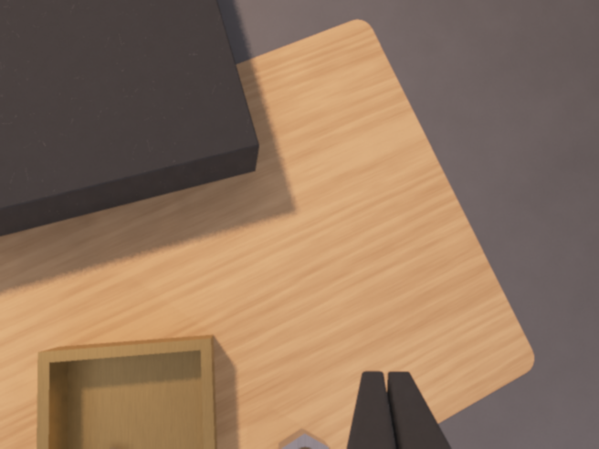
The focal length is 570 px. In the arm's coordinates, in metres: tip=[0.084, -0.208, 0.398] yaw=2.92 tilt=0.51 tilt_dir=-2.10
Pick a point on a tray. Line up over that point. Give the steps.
Tray: at (128, 395)
Where the gripper would land: (274, 322)
Offset right in the picture ≈ -0.095 m
Offset up in the picture ≈ -0.047 m
Picture right, in the arm's axes = (cos(yaw), sin(yaw)) = (cos(2.92), sin(2.92)) = (-0.976, 0.220)
Picture up, in the arm's axes = (-sin(yaw), cos(yaw)) = (-0.220, -0.976)
Move = offset right × picture right + offset up × picture up = -0.095 × (-0.976, 0.220) + (-0.047) × (-0.220, -0.976) = (0.103, 0.025) m
Target = tip + move = (0.084, -0.208) + (0.103, 0.025) = (0.187, -0.183) m
Length of the move = √(0.103² + 0.025²) = 0.106 m
Lined up already (within 0.02 m)? 0.106 ≥ 0.02, so no
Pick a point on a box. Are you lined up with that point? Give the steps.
Box: at (113, 86)
Where the gripper would land: (274, 322)
Offset right in the picture ≈ -0.103 m
Offset up in the picture ≈ 0.140 m
Picture right, in the arm's axes = (cos(yaw), sin(yaw)) = (cos(2.92), sin(2.92)) = (-0.976, 0.220)
Picture up, in the arm's axes = (-sin(yaw), cos(yaw)) = (-0.220, -0.976)
Move = offset right × picture right + offset up × picture up = -0.103 × (-0.976, 0.220) + 0.140 × (-0.220, -0.976) = (0.070, -0.159) m
Target = tip + move = (0.084, -0.208) + (0.070, -0.159) = (0.154, -0.367) m
Length of the move = √(0.070² + (-0.159)²) = 0.174 m
Lined up (within 0.02 m)? 0.174 ≥ 0.02, so no
